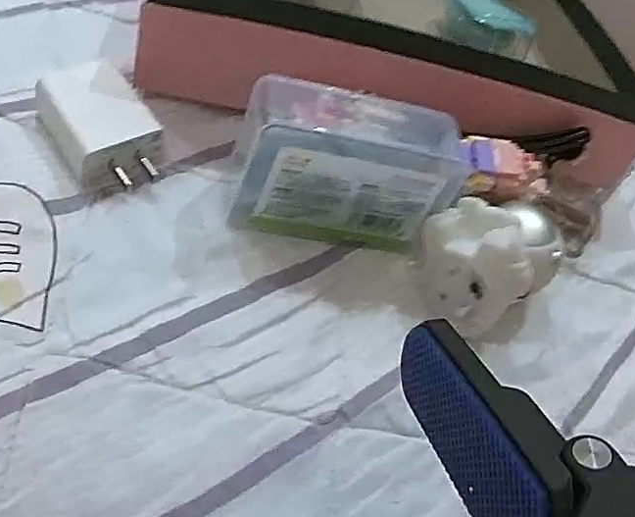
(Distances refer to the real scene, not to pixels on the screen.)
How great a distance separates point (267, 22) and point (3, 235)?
0.142 metres

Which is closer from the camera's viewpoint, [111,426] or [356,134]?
[111,426]

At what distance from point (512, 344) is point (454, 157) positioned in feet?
0.295

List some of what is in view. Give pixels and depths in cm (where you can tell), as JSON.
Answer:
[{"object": "clear plastic box", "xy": [348, 173]}, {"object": "white charger", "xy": [98, 129], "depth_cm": 23.0}, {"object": "pink box", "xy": [260, 55], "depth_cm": 25.8}, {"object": "white striped cloth", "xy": [162, 438], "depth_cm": 19.1}]

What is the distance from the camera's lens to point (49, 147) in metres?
0.237

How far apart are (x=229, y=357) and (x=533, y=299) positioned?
0.154 meters

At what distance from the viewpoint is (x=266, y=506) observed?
0.191 m

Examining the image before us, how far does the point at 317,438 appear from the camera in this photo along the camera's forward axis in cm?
21.0

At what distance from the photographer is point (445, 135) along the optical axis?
243mm

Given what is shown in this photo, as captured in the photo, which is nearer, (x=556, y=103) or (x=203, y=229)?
(x=203, y=229)

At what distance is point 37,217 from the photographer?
8.52 inches

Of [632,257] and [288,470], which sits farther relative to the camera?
[632,257]

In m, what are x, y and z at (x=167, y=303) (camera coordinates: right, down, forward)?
(-0.055, 0.017, 0.218)

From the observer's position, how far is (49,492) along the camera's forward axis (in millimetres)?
167

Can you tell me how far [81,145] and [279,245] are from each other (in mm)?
91

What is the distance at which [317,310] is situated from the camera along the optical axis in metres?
0.240

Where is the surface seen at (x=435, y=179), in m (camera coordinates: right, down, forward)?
(0.048, -0.030, 0.240)

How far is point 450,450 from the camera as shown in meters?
0.103
